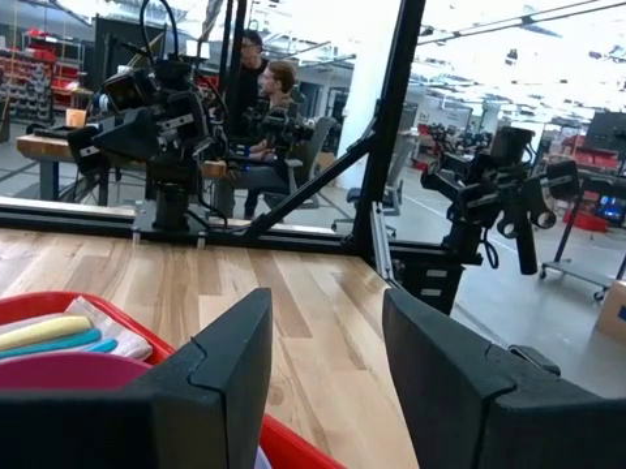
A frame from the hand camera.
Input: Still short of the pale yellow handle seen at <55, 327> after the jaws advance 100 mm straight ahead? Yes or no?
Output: yes
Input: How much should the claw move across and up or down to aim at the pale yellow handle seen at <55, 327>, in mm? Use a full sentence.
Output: Aiming the tool tip at the pale yellow handle seen at <55, 327> without moving forward requires 243 mm left and 165 mm down.
